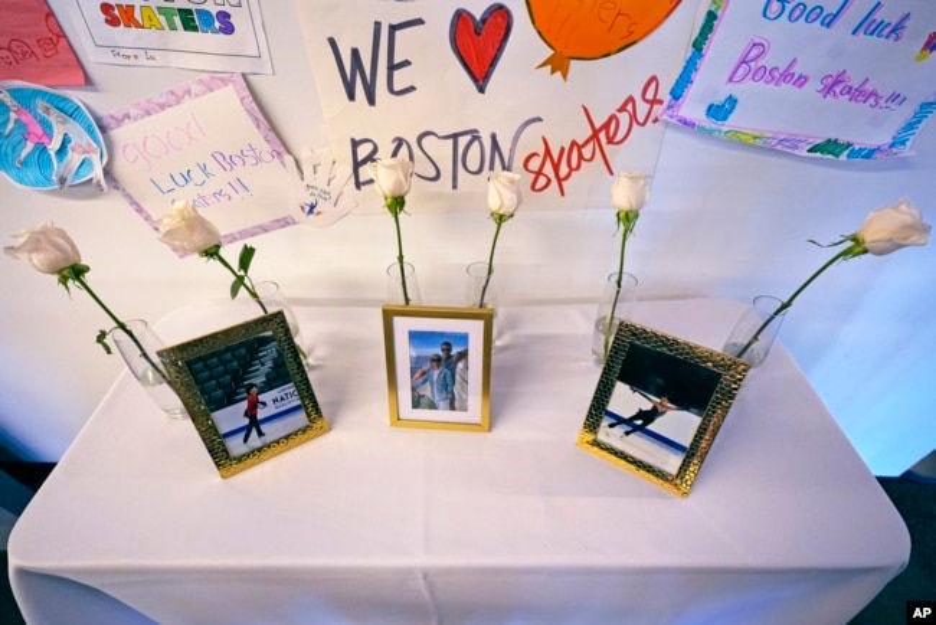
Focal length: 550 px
> depth of the floral vase arrangement near x=857, y=245
(Unit: cm) Number only.
85.1
> Measure the glass vase near x=147, y=363 for me, longest side. (Unit: cm) Number only.
20.3
> For a two-finger grasp, how wide is the glass vase near x=147, y=363 in cm? Number only.
8.1
> Would the white poster board near x=202, y=157 make it through a 18 centimeters-wide passage? Reply YES or NO.
NO
